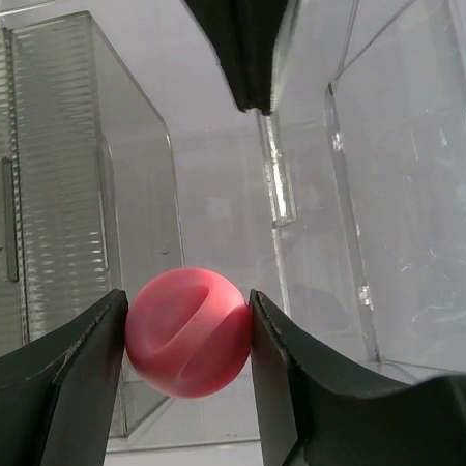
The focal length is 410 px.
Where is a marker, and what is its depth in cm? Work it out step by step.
Location: (183, 347)
Opposite edges: (188, 267), (188, 397)
Apparent span = 397 - 267 = 130 px
Physical span ≈ 4.1 cm
Distance = focal length · physical span / apparent span = 410 · 4.1 / 130 = 12.9 cm
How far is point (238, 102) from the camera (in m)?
0.137
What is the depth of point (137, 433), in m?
0.226
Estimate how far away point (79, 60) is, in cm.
23.7
